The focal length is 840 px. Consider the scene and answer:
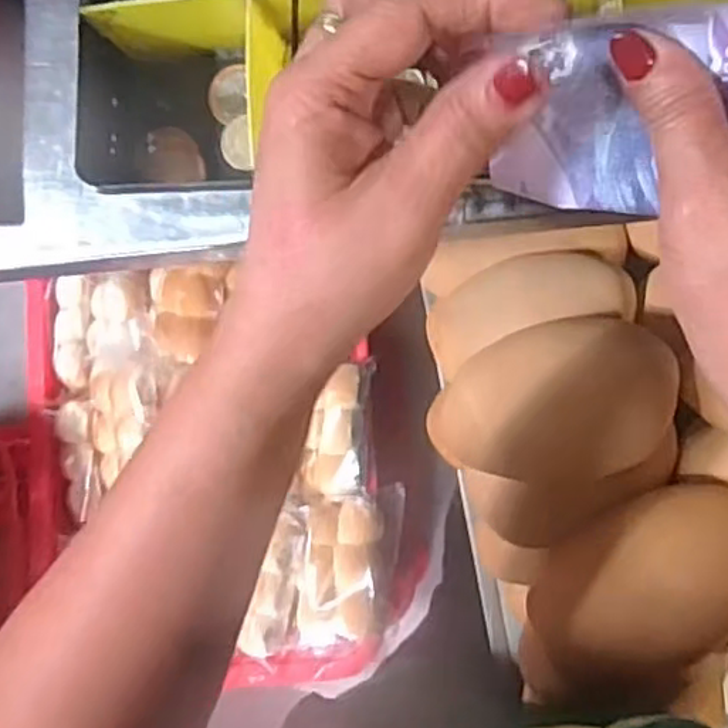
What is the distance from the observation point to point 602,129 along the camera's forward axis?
246 mm

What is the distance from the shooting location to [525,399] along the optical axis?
451 mm

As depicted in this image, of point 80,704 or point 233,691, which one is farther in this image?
point 233,691

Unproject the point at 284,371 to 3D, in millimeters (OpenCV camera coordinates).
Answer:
(-22, 1, 251)

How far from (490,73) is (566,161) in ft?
0.155

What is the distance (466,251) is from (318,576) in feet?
1.320

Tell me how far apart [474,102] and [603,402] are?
0.266 meters

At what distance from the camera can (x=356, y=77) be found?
0.739ft

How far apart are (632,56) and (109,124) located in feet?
0.801

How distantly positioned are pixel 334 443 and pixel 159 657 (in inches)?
21.72

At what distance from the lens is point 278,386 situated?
10.01 inches

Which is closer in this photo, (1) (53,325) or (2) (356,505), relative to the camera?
(2) (356,505)

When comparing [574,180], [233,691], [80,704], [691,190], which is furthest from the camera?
[233,691]

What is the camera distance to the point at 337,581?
83.0 cm

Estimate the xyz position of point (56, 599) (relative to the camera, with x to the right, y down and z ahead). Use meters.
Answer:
(-0.098, 0.075, 0.295)

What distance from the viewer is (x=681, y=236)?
220 mm

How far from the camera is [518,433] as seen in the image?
45.5cm

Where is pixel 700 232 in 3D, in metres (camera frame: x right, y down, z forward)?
(0.090, -0.035, 0.216)

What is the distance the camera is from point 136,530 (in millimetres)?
278

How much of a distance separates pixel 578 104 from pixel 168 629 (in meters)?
0.209

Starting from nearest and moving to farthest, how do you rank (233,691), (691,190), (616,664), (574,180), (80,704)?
1. (691,190)
2. (574,180)
3. (80,704)
4. (616,664)
5. (233,691)

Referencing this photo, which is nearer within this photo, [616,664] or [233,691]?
[616,664]

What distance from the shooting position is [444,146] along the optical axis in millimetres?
223
